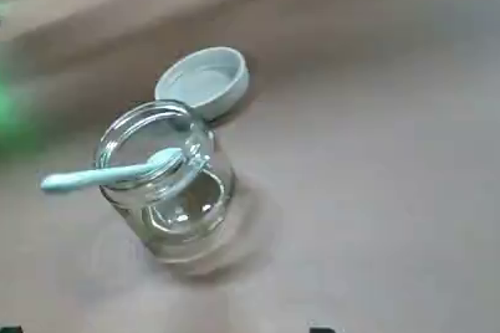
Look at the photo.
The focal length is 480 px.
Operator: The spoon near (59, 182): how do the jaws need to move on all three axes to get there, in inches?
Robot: left 2.6 in / up 1.3 in / forward 4.2 in
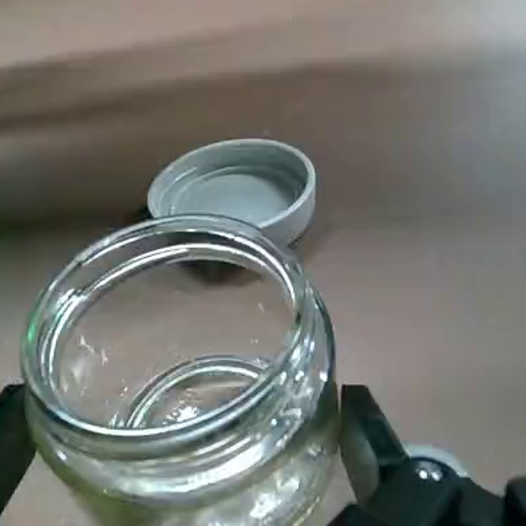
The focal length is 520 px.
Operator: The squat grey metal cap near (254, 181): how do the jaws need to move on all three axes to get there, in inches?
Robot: right 1.1 in / up 2.1 in / forward 5.2 in
